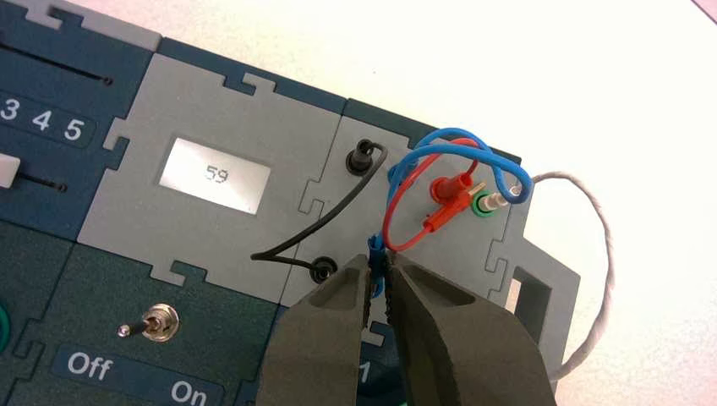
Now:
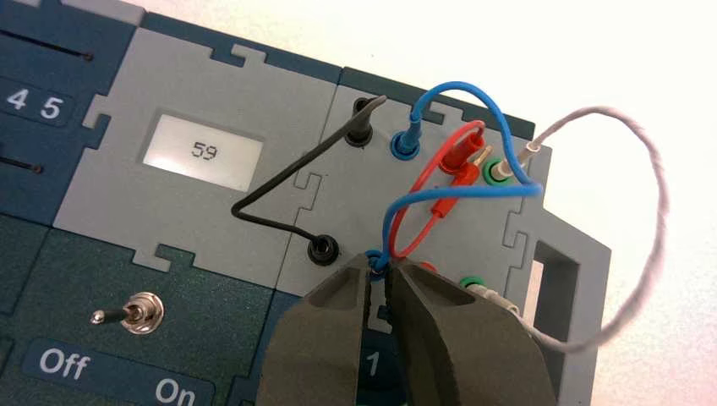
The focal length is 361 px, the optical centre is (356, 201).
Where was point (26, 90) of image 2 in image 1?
[49, 112]
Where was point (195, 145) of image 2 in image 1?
[208, 168]
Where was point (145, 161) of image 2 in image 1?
[161, 183]
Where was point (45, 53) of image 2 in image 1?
[67, 76]
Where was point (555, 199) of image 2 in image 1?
[538, 216]
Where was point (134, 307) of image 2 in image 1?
[153, 319]
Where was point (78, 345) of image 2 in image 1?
[101, 350]
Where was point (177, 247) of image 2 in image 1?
[190, 264]
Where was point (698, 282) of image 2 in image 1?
[660, 297]
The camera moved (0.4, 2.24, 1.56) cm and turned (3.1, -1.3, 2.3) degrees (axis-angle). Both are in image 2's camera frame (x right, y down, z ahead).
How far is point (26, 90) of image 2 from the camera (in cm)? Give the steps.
Match in image 1: (49, 112)
Lens distortion: small
Without the rotation = (49, 112) rotated by (-3.1, 1.3, -2.3) degrees = (63, 146)
Shift in y = 146 - 90 = 56 px
Pixels from centre = 146 - 201 = -55 px
Depth = (focal length * move down - pixels from centre * move ahead) / shift = (361 * 2.24 - (-55) * 1.56) / 56 = (808.64 - (-85.8)) / 56 = 894.44 / 56 = 16.0 cm
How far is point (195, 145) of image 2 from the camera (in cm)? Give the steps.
Match in image 1: (208, 168)
Lens distortion: small
Without the rotation = (208, 168) rotated by (-3.1, 1.3, -2.3) degrees = (217, 194)
Shift in y = 194 - 145 = 49 px
Pixels from centre = 194 - 201 = -7 px
Depth = (focal length * move down - pixels from centre * move ahead) / shift = (361 * 2.24 - (-7) * 1.56) / 49 = (808.64 - (-10.92)) / 49 = 819.56 / 49 = 16.7 cm
